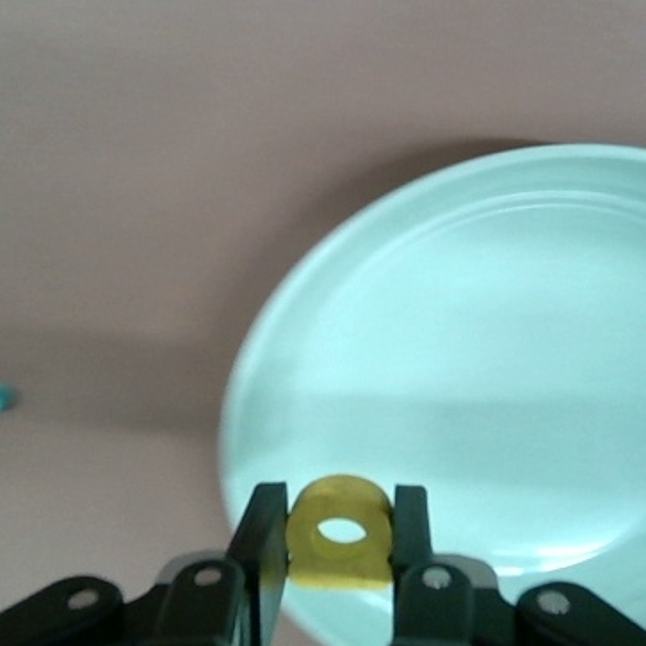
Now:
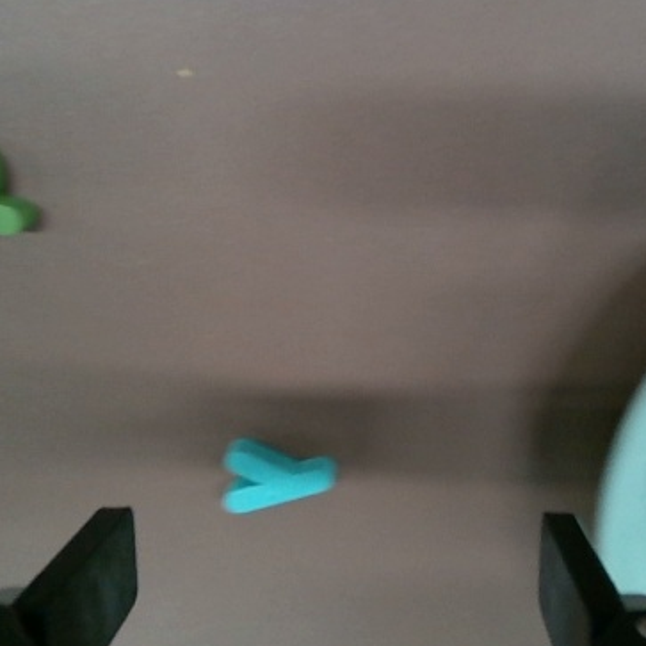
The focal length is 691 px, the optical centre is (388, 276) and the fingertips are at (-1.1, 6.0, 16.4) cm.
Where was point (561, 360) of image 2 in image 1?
[223, 307]
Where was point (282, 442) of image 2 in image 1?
out of view
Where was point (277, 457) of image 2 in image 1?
out of view
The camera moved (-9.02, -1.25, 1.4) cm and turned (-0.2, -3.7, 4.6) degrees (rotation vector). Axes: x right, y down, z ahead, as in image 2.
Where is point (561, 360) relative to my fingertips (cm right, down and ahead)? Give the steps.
Same point in image 1: (223, 307)
Lens distortion: small
Corrected for the turn = (223, 307) rotated by (0.2, 3.7, -4.6) degrees = (272, 315)
Parallax in x = 272 - 561 = -289 px
Pixels from centre = 272 - 388 = -116 px
Depth = (focal length * move right - pixels from centre * move ahead) / parallax = (691 * (-9.02) - (-116) * 1.4) / (-289) = (-6232.82 - (-162.4)) / (-289) = -6070.42 / (-289) = 21.0 cm
Right of the camera = (x - centre x) * depth / focal length = (561 - 388) * 21.0 / 691 = 5.3 cm
Down from the camera = (y - centre y) * depth / focal length = (360 - 276) * 21.0 / 691 = 2.6 cm
From the fingertips = (right, down, depth) - fingertips = (5.3, 2.6, 21.0) - (-1.1, 6.0, 16.4) = (6.4, -3.4, 4.6) cm
If I closed now, would that point be between the fingertips? no
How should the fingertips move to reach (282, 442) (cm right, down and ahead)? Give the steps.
Same point in image 1: out of view, so can't triangulate
Depth: about 21.6 cm
Right of the camera = (x - centre x) * depth / focal length = (282 - 388) * 21.6 / 691 = -3.3 cm
Down from the camera = (y - centre y) * depth / focal length = (442 - 276) * 21.6 / 691 = 5.2 cm
From the fingertips = (right, down, depth) - fingertips = (-3.3, 5.2, 21.6) - (-1.1, 6.0, 16.4) = (-2.2, -0.8, 5.2) cm
If I closed now, would that point be between the fingertips? no
